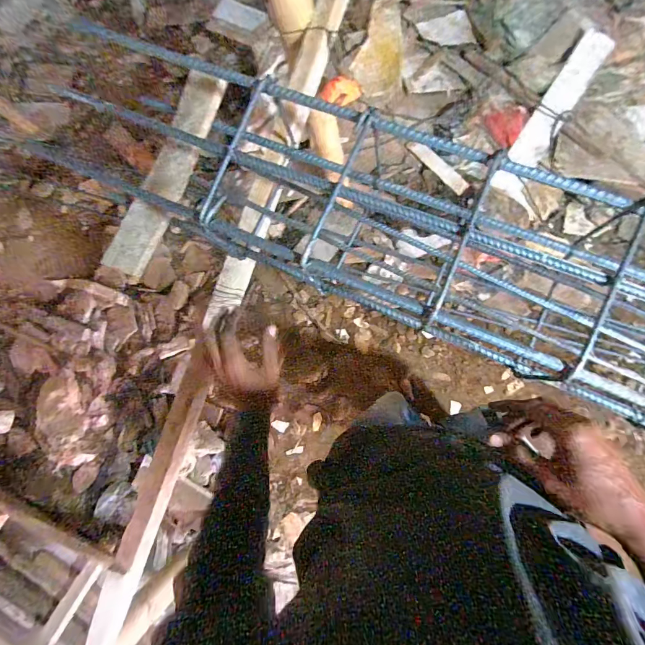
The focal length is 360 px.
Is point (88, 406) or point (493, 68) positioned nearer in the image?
point (493, 68)

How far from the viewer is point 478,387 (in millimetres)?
1215

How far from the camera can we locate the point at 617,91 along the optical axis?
3.981ft

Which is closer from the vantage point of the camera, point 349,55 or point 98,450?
point 349,55

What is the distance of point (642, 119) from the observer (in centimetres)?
119.7

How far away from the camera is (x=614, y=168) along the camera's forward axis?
1.179 meters

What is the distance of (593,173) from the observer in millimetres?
1192

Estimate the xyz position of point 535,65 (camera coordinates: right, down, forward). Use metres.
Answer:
(0.719, -0.866, 1.216)

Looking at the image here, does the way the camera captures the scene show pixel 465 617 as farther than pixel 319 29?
No

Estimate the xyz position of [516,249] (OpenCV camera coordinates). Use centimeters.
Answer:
(20.7, -7.8, 38.5)

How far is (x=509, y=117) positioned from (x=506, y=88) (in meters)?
0.113

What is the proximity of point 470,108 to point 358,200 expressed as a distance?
3.048 feet

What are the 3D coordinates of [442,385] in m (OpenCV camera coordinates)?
(0.421, 0.220, 1.261)

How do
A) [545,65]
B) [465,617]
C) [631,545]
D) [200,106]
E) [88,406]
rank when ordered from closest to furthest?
[631,545] < [465,617] < [200,106] < [545,65] < [88,406]

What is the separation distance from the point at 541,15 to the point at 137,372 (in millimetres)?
2002

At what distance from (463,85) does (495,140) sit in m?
0.230

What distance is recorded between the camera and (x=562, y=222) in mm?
1218

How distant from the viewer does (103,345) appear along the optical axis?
4.877 feet

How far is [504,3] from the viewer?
4.137 ft

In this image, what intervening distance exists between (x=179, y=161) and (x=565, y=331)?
0.641 m

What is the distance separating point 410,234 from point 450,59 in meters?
1.101

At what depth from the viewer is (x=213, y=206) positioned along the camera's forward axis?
1.435 ft

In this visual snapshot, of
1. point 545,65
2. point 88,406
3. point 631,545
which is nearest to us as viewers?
point 631,545
